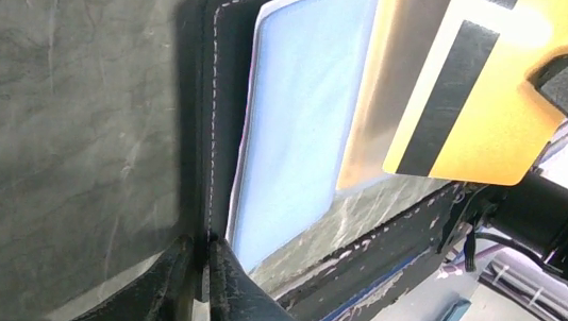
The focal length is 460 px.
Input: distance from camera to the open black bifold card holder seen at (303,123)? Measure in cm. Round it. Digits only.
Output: 16
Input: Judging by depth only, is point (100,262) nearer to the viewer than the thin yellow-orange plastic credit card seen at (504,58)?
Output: Yep
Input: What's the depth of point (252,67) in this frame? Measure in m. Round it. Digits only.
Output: 0.13
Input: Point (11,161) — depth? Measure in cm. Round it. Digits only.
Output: 9
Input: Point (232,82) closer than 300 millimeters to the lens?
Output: Yep
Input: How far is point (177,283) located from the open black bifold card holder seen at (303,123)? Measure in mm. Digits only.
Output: 76
